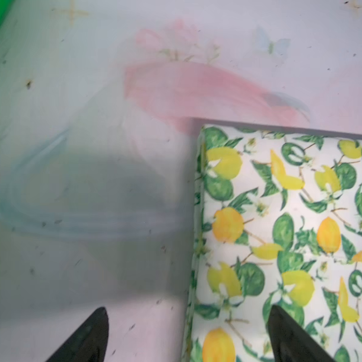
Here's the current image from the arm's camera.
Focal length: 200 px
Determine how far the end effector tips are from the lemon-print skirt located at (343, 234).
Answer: about 13.7 centimetres
